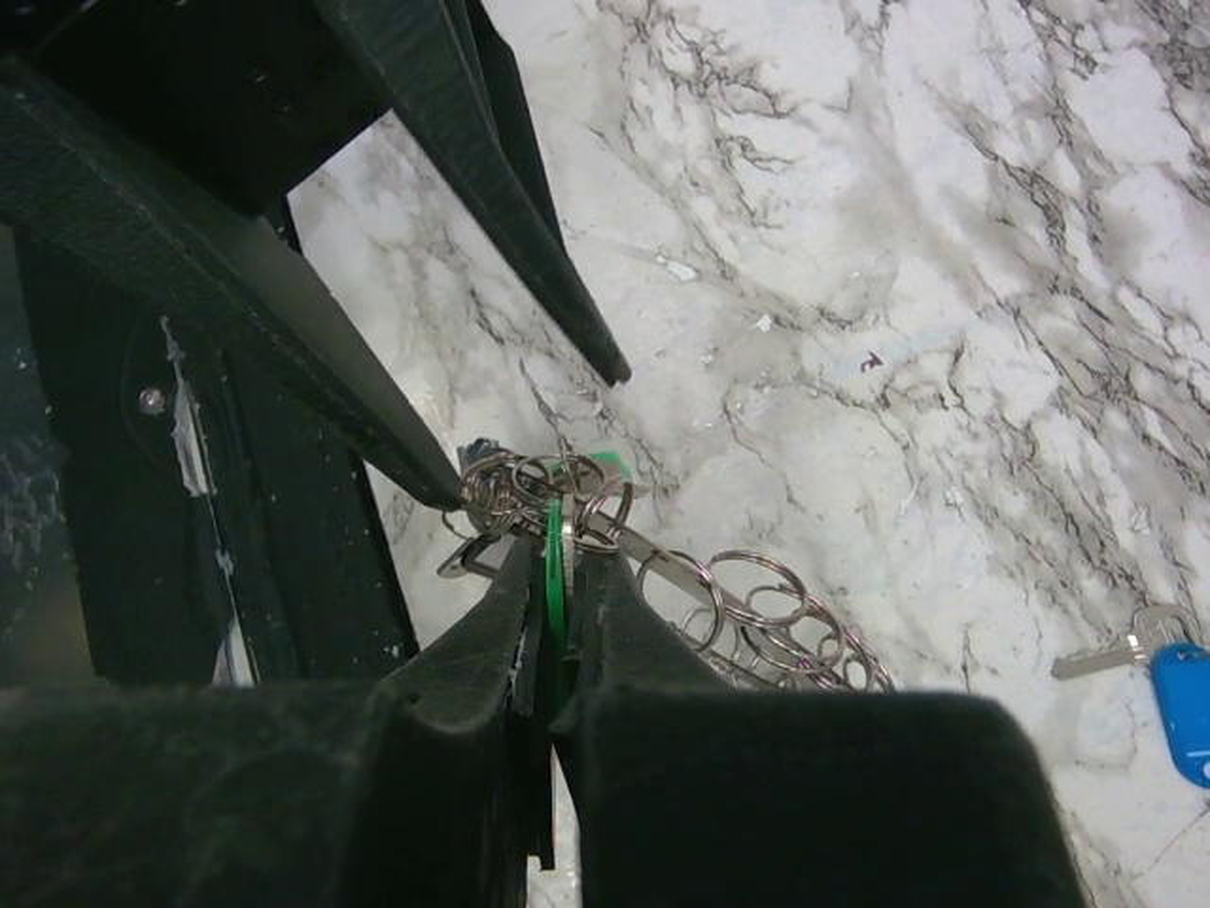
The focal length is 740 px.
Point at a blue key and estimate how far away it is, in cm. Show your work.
Location: (1182, 663)
Opposite edges: (1180, 644), (1180, 772)
Apparent size = 772 - 644 = 128 px
Real size ≈ 4.4 cm
Depth = focal length × real size / apparent size = 740 × 4.4 / 128 = 25.4 cm
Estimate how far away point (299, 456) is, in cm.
31.2
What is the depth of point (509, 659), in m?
0.087
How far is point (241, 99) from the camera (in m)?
0.130
